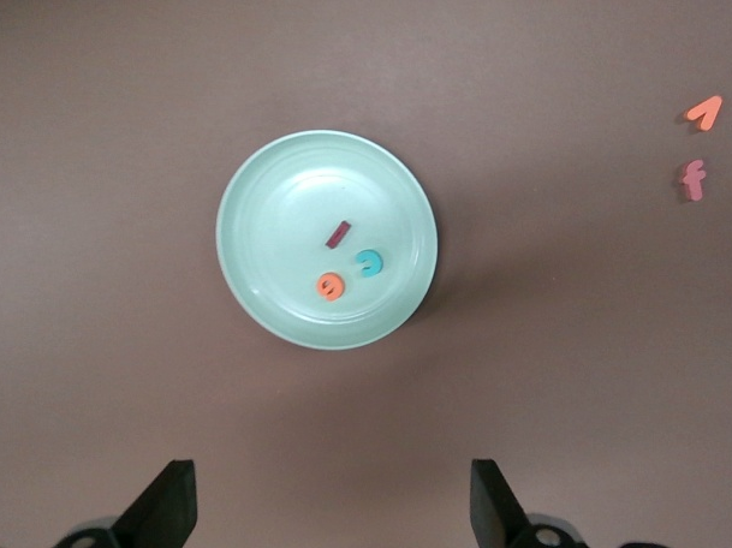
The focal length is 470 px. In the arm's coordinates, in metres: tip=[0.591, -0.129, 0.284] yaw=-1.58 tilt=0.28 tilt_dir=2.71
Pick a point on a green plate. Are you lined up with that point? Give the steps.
Green plate: pixel (265, 203)
Where the gripper would land: (387, 259)
Error right in the picture ≈ -0.110 m
Error up in the picture ≈ 0.051 m
Picture right, in the arm's axes = (cos(yaw), sin(yaw)) = (cos(-1.58), sin(-1.58)) = (-0.009, -1.000)
Picture up, in the arm's axes = (-sin(yaw), cos(yaw)) = (1.000, -0.009)
Move = error right · picture right + error up · picture up = -0.110 · (-0.009, -1.000) + 0.051 · (1.000, -0.009) = (0.052, 0.110) m
Goal = tip + move = (0.591, -0.129) + (0.052, 0.110) = (0.643, -0.019) m
Length of the move = √(0.052² + 0.110²) = 0.122 m
Lined up (within 0.02 m)? 0.122 ≥ 0.02, so no
